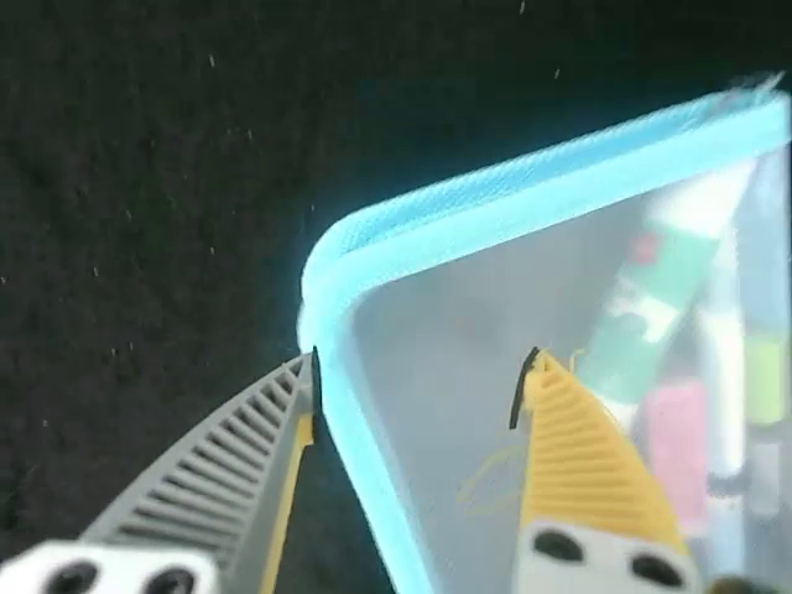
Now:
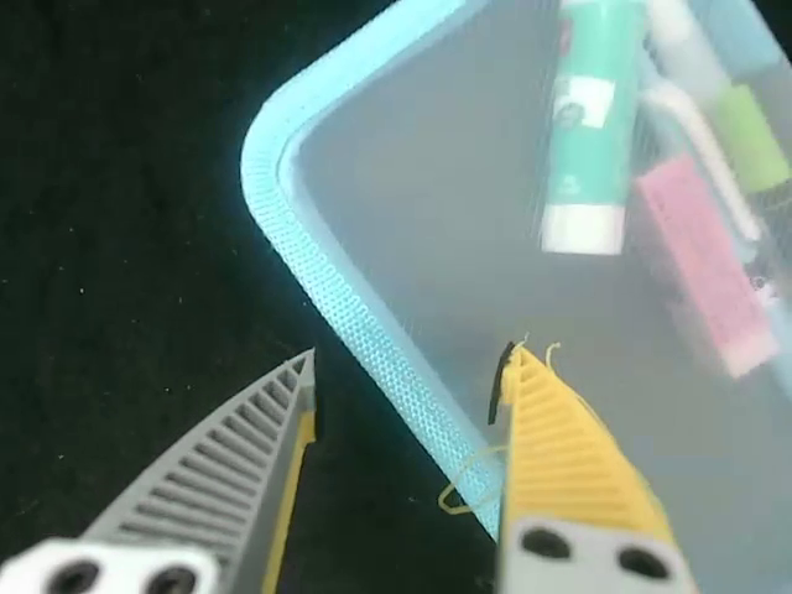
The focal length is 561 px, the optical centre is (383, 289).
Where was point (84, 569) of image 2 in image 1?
on the gripper
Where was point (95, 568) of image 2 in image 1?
on the gripper
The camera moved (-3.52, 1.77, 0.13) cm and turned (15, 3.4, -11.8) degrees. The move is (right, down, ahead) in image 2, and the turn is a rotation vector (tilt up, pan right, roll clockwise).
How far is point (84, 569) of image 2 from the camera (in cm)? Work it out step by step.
Match in image 1: it moves with the camera, so can't triangulate
Depth by eye ≈ 7.3 cm
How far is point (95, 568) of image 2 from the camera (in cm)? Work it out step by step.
Match in image 1: it moves with the camera, so can't triangulate
Depth by eye ≈ 7.3 cm
